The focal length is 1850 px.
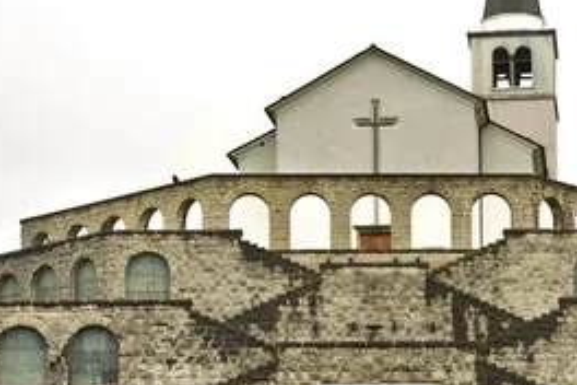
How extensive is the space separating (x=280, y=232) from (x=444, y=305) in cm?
941

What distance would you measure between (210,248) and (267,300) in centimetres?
280

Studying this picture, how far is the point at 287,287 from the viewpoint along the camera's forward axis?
190ft

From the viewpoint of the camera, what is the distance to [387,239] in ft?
207

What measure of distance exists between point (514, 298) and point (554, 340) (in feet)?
18.8

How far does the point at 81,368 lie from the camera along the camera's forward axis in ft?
172

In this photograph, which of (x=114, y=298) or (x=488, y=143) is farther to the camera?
(x=488, y=143)

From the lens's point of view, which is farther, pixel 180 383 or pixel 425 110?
pixel 425 110

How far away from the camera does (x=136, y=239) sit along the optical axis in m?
59.3

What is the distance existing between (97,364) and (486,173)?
64.3 ft

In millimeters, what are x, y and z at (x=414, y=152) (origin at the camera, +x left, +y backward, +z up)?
(-4624, -68080, 1487)

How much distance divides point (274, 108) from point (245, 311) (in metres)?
13.8

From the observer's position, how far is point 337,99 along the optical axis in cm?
6875

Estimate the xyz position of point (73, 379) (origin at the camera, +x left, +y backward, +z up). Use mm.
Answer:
(5988, -52441, -5213)

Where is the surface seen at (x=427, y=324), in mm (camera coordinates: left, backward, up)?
(-4141, -55238, -3953)

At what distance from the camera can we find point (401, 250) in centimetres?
6077

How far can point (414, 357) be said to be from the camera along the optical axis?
161ft

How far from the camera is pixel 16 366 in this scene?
5309cm

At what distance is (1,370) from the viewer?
5316cm

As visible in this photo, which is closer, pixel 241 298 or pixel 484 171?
pixel 241 298

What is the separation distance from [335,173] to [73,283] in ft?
33.4
